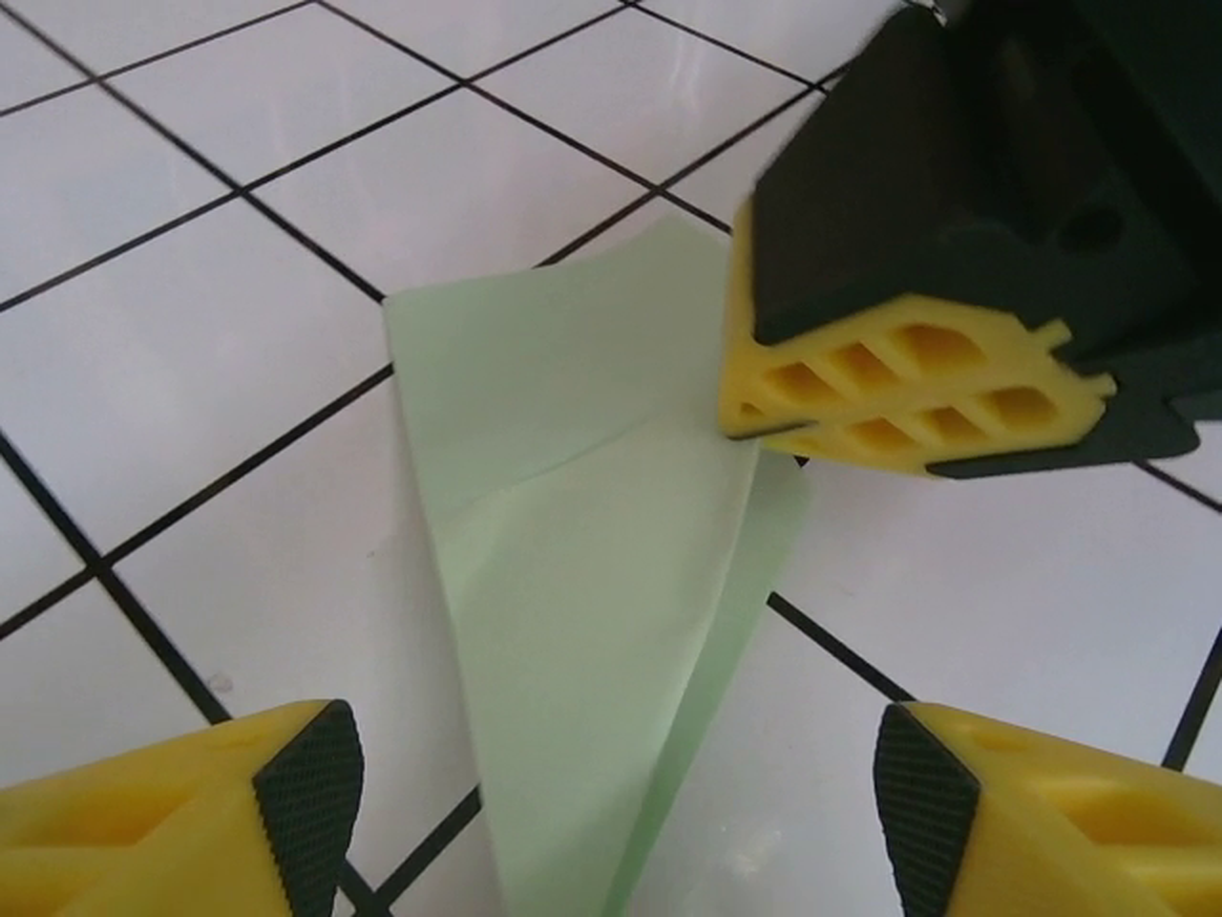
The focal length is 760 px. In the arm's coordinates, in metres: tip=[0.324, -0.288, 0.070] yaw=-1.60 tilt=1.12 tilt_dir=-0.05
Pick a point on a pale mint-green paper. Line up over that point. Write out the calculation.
Pale mint-green paper: pixel (613, 539)
Spot straight below the gripper: (601, 841)
Error right in the image ≈ 0.002 m
Error up in the image ≈ 0.064 m
Image right, in the arm's axes = (cos(yaw), sin(yaw)) = (cos(-1.60), sin(-1.60)) = (-0.029, -1.000)
Image up, in the arm's axes = (-sin(yaw), cos(yaw)) = (1.000, -0.029)
Move = error right × image right + error up × image up = 0.002 × (-0.029, -1.000) + 0.064 × (1.000, -0.029) = (0.064, -0.004) m
Goal = tip + move = (0.324, -0.288) + (0.064, -0.004) = (0.388, -0.292) m
Distance to move = √(0.064² + (-0.004)²) = 0.064 m
Already lined up (within 0.02 m)? 0.064 ≥ 0.02, so no
